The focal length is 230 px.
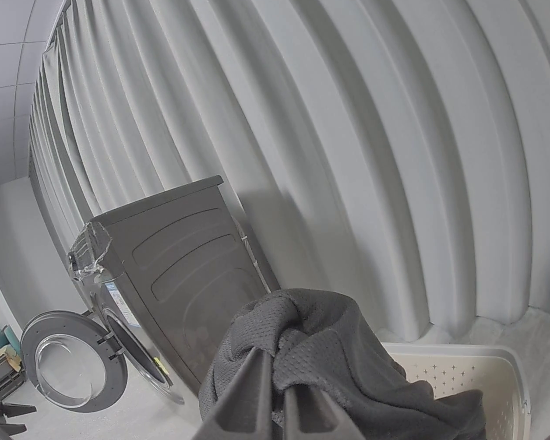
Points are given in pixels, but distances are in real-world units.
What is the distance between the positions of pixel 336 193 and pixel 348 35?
1.614ft

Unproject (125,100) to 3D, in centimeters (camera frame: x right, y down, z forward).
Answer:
(-81.6, -66.3, 102.2)

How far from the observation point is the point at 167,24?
0.696 metres

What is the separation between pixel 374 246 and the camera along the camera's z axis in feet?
2.363

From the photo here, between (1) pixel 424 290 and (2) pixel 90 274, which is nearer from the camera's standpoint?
(2) pixel 90 274

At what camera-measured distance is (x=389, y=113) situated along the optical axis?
569mm

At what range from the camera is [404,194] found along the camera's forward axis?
64.6 cm

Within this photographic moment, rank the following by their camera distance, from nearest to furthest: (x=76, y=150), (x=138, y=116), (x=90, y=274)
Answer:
(x=90, y=274)
(x=138, y=116)
(x=76, y=150)

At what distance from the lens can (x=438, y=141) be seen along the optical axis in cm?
51.1

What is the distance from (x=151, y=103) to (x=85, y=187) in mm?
979

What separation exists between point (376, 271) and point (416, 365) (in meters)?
0.406

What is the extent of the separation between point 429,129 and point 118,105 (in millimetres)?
1423

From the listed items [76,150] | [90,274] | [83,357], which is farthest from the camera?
[76,150]

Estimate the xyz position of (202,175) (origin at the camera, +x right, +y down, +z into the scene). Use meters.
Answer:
(-0.304, -0.189, 0.924)

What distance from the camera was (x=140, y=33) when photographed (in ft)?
2.540

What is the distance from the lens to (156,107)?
0.971 metres

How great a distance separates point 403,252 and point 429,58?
1.863 feet

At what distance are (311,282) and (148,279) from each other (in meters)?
0.654

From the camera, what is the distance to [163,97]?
845 millimetres

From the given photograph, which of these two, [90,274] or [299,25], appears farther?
[299,25]

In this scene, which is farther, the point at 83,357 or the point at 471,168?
the point at 83,357

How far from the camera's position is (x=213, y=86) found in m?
0.761

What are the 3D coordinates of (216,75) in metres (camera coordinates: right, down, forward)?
(-0.219, -0.547, 0.760)
